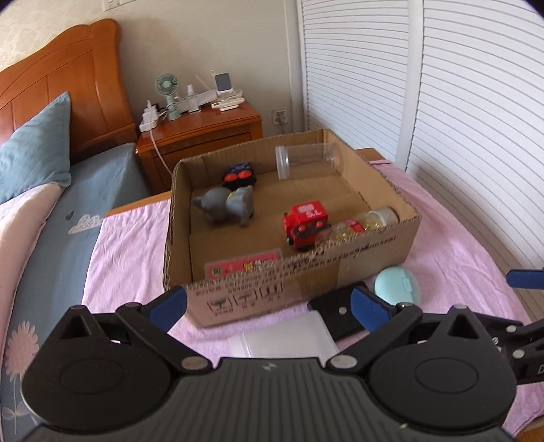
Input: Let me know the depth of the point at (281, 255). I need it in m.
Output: 0.270 metres
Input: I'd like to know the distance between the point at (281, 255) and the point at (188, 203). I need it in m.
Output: 0.170 metres
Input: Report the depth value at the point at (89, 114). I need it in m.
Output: 0.775 metres
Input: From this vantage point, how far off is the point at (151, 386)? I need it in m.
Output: 0.047 metres
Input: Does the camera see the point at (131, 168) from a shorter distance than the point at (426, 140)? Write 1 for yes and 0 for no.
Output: 0
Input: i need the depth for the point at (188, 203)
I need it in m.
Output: 0.356 metres
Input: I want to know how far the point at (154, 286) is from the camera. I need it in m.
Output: 0.286 metres
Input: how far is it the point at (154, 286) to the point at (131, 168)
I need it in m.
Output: 0.653 metres
